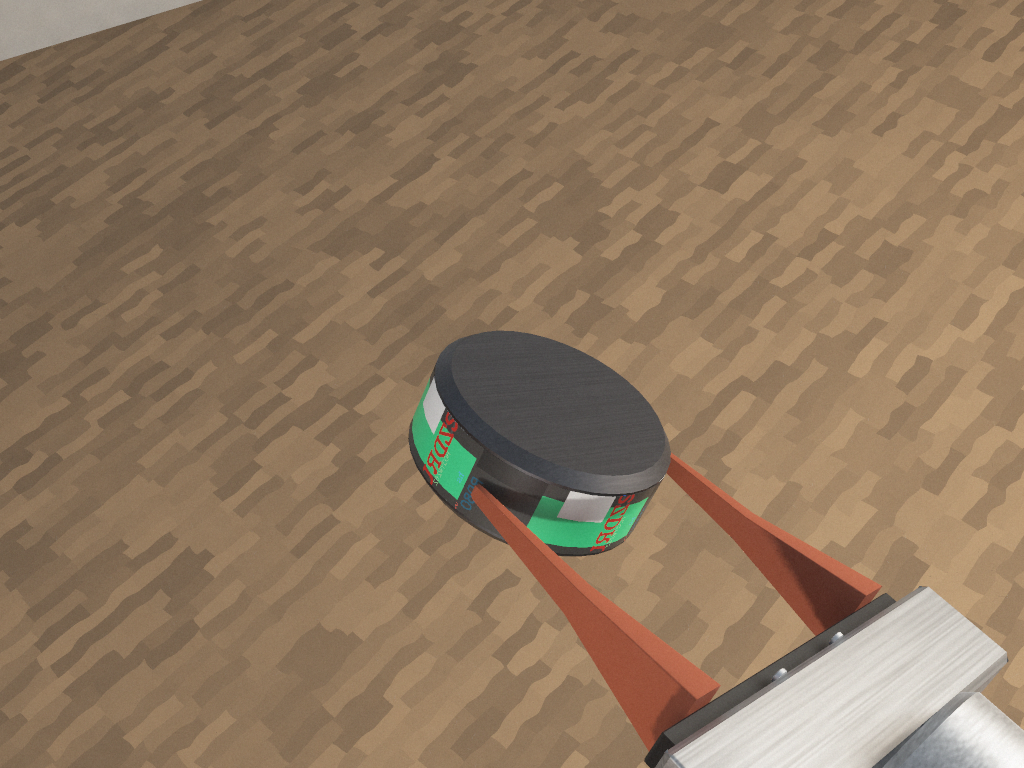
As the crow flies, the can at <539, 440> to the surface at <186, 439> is 1.8 m.
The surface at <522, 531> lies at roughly 0.3 m from the camera.
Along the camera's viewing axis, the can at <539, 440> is 0.4 m out.
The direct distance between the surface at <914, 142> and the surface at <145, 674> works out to 1.7 m.
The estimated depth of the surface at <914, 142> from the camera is 2.3 m.
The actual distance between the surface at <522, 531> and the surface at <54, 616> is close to 1.7 m.
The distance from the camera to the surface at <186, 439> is 2.1 m.
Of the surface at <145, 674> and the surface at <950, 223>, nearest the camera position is the surface at <145, 674>.
